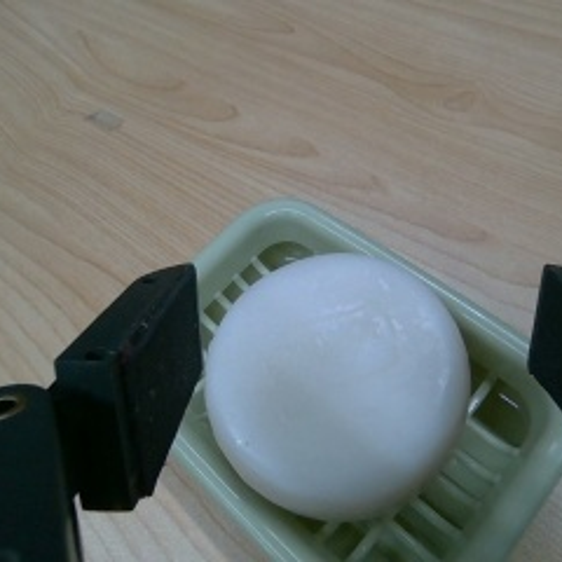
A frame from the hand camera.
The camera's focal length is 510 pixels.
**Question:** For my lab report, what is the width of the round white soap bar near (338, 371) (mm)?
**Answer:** Something like 62 millimeters.

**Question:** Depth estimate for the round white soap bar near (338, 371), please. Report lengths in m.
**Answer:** Approximately 0.120 meters.

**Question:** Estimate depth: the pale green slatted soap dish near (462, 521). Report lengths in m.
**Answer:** About 0.127 meters from the camera.

